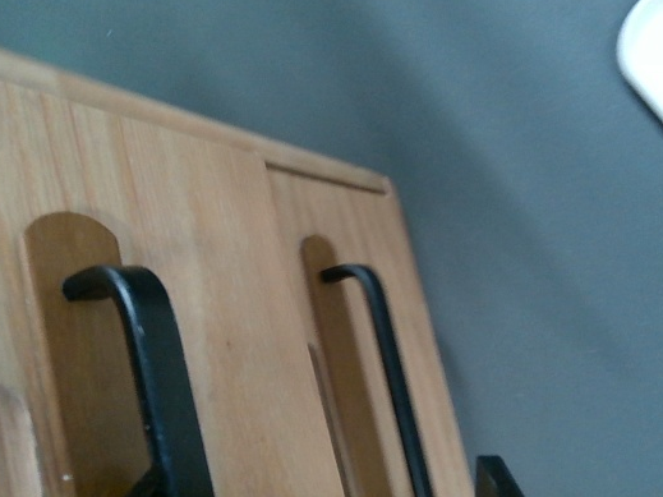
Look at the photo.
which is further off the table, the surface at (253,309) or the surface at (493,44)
It's the surface at (253,309).
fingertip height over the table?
The tips are 9.1 in up.
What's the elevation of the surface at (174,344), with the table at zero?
It's 10.5 in up.
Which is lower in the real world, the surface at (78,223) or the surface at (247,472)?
The surface at (247,472) is lower.
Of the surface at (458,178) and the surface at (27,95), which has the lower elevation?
It's the surface at (458,178).
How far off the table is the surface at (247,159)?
Its height is 6.7 in.
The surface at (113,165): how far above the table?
It's 9.6 in up.
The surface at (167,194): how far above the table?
Its height is 8.8 in.
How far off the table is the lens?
The camera is at 13.9 in.
